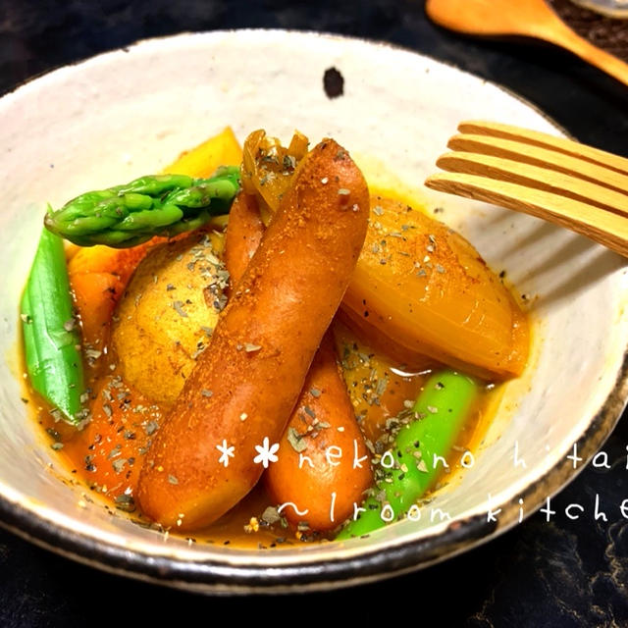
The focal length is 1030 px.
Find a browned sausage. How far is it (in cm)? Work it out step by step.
Pixel: (258, 348)
Edge pixels: (173, 525), (349, 157)
Apparent span = √((349 - 173)² + (525 - 157)²) = 408 px
Actual span ≈ 8.9 cm
Depth = focal length × actual span / apparent span = 1030 × 8.9 / 408 = 22.5 cm
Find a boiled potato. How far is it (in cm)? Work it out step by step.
Pixel: (170, 314)
Edge pixels: (138, 391), (201, 234)
Apparent span = √((201 - 138)² + (391 - 234)²) = 169 px
Actual span ≈ 4.2 cm
Depth = focal length × actual span / apparent span = 1030 × 4.2 / 169 = 25.6 cm
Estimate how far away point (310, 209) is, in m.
0.223
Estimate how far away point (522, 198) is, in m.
0.243
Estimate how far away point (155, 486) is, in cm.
22.4
